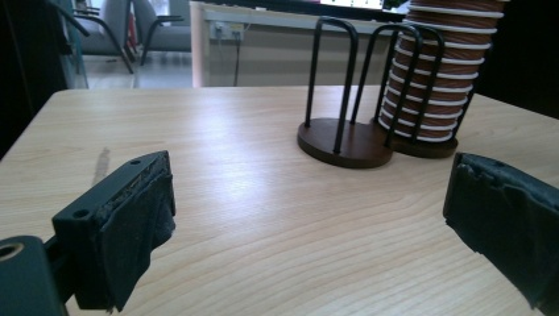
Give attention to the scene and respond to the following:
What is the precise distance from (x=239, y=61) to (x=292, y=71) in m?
0.33

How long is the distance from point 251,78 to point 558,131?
135.7 centimetres

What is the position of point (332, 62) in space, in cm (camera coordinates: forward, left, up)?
(175.9, -32.9, 59.1)

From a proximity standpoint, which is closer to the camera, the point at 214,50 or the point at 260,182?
the point at 260,182

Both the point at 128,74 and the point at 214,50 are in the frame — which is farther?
the point at 128,74

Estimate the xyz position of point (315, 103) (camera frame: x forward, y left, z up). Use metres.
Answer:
(0.458, -0.058, 0.088)

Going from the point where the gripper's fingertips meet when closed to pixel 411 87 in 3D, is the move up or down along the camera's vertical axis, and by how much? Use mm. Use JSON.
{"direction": "up", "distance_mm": 83}

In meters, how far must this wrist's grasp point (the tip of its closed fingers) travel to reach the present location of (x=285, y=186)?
0.13

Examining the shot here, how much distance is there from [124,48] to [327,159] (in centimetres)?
332.3

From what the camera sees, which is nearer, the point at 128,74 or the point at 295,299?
the point at 295,299

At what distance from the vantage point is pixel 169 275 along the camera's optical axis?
0.16 meters

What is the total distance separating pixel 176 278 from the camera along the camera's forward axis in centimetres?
15.6

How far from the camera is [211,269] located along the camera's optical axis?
164mm

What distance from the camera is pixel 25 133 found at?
279 mm

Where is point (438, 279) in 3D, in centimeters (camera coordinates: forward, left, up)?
(17.2, -9.6, -7.4)

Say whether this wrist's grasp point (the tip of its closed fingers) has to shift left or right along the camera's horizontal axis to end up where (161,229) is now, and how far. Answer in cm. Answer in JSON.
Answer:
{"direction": "left", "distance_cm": 4.4}

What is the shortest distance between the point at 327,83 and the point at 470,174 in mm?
1818

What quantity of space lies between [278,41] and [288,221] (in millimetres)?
1525

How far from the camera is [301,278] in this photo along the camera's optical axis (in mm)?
164

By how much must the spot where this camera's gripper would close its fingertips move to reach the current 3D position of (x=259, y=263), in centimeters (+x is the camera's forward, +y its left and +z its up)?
(5.7, 2.2, -5.6)

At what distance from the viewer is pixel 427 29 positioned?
0.27 m

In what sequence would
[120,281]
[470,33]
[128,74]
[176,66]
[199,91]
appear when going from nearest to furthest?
[120,281], [470,33], [199,91], [128,74], [176,66]

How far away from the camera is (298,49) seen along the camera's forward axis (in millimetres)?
1631

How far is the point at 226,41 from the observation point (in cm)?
145.5

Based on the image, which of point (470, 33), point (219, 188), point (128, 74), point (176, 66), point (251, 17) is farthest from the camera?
point (176, 66)

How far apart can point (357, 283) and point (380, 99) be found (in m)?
0.26

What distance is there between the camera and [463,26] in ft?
0.86
